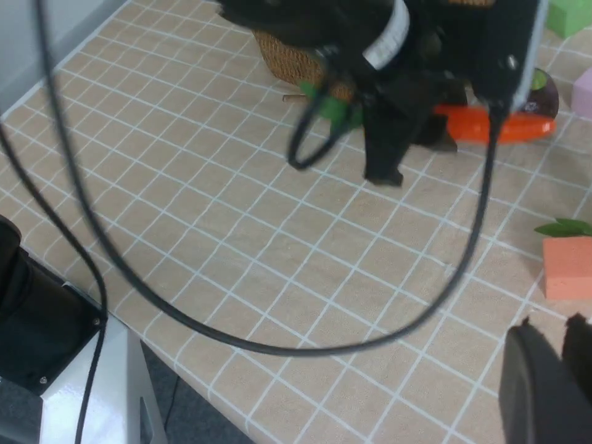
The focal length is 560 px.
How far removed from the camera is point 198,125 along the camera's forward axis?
71.4 centimetres

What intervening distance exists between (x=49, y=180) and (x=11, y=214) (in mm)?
62

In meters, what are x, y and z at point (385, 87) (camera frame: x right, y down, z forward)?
(0.053, -0.080, 0.334)

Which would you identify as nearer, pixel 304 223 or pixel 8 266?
pixel 8 266

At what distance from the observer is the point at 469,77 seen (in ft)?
1.119

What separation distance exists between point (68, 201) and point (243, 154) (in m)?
0.232

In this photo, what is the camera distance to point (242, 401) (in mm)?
476

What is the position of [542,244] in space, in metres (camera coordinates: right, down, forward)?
(0.191, 0.017, 0.423)

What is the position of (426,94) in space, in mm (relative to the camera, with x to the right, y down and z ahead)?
(81, -79, 344)

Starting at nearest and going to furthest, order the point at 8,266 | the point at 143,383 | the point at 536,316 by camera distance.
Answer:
1. the point at 536,316
2. the point at 8,266
3. the point at 143,383

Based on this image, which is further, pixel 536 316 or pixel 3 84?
pixel 3 84

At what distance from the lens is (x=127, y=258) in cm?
62.0

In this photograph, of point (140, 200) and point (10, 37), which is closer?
point (140, 200)

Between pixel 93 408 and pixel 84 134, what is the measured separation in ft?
1.337

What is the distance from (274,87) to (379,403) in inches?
16.73

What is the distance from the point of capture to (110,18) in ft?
3.144

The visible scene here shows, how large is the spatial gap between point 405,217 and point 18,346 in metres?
0.368

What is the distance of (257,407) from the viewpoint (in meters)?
0.468

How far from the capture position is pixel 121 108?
793mm

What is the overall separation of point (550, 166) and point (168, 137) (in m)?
0.454

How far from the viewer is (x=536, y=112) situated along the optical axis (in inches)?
19.62

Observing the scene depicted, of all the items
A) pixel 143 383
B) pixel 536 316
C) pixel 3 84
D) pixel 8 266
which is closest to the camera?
pixel 536 316

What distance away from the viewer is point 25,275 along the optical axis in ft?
1.661
